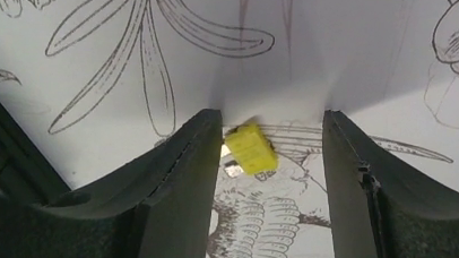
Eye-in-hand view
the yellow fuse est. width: 0.013 m
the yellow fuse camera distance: 0.155 m
